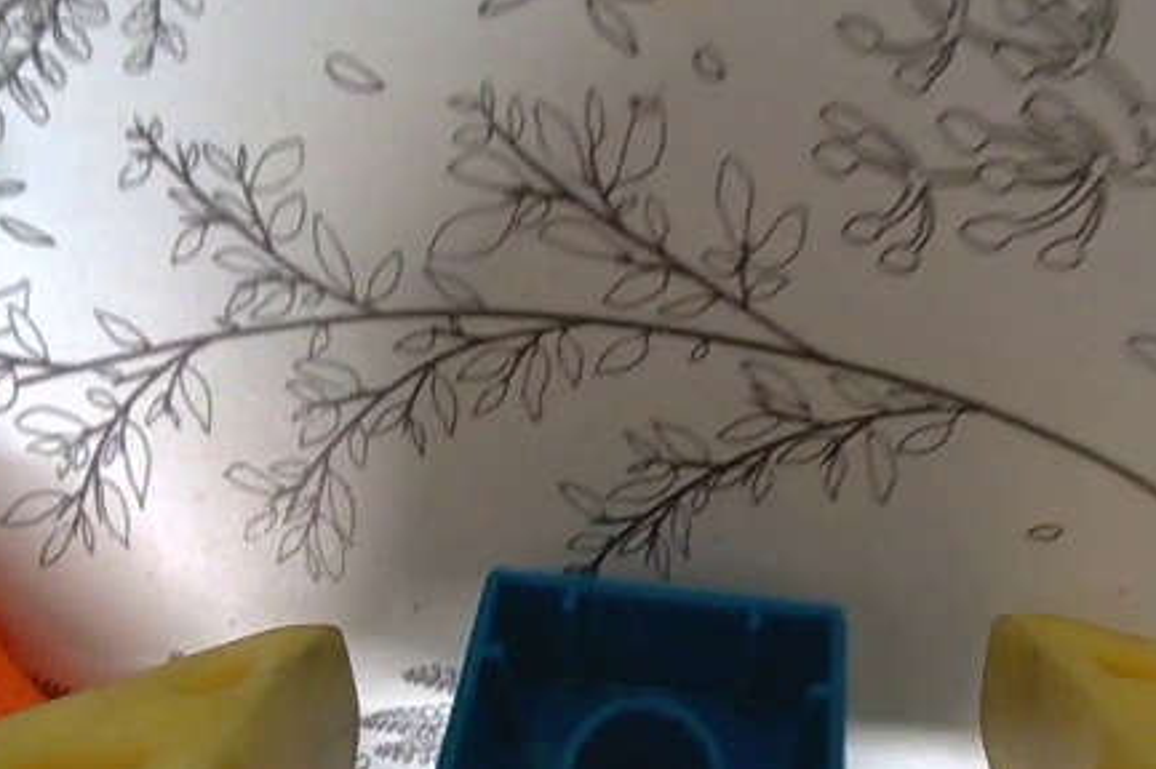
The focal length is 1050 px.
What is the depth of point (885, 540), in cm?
9.8
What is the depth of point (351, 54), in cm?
9.4
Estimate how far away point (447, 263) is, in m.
0.097
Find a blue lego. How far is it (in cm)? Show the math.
Position in the image: (644, 738)
Opposite edges: (446, 742), (841, 747)
Size in the image = √((841 − 446)² + (747 − 742)²) = 395 px
Physical size ≈ 3.2 cm
Depth = focal length × physical size ÷ size in the image = 1050 × 3.2 ÷ 395 = 8.5 cm
